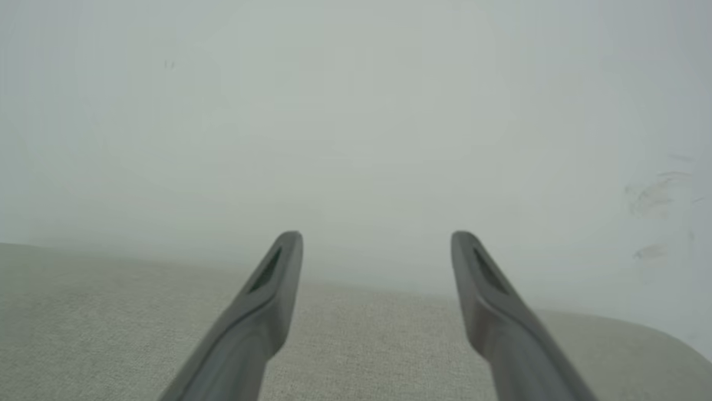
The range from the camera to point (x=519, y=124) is 525 millimetres.
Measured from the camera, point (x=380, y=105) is 559 millimetres away.
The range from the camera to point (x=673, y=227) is 522 millimetres.
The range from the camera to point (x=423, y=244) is 614 millimetres.
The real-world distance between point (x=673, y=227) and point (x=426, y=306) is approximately 403 millimetres.
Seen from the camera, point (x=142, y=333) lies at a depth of 360 millimetres.
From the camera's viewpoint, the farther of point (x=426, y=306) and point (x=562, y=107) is point (x=562, y=107).
